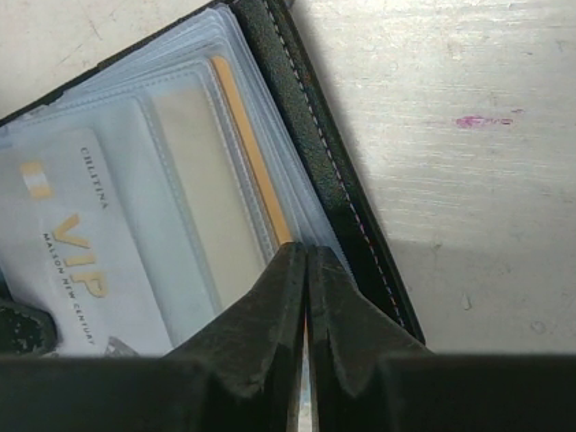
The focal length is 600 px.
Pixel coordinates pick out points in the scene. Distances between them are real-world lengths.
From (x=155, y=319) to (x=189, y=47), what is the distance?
0.078 m

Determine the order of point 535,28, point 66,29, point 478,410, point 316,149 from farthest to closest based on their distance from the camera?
point 66,29, point 316,149, point 535,28, point 478,410

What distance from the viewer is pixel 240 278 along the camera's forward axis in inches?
6.21

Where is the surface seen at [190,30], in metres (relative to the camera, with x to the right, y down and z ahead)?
(-0.023, -0.045, 0.143)

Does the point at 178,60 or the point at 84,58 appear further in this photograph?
the point at 84,58

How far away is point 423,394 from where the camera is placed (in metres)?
0.032

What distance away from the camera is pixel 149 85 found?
0.150m

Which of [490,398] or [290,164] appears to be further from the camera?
[290,164]

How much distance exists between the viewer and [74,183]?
170 mm

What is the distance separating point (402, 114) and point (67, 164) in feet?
0.310

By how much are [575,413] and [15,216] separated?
0.605 feet

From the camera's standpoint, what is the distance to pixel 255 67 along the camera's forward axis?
0.461 feet

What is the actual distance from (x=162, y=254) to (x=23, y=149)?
5.4 centimetres

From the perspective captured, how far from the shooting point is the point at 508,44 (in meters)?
0.125

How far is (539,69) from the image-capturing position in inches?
4.87

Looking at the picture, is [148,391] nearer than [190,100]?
Yes

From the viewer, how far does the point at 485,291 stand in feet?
0.471

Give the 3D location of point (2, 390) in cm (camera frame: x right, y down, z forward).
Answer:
(-1.6, 0.9, 3.3)

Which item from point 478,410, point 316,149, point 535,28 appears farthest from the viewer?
point 316,149

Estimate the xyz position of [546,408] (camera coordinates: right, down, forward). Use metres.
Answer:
(0.014, 0.010, 0.032)

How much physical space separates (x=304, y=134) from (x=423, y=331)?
0.195 feet

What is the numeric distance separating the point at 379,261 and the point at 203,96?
6.0 cm

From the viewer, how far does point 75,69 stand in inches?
7.05
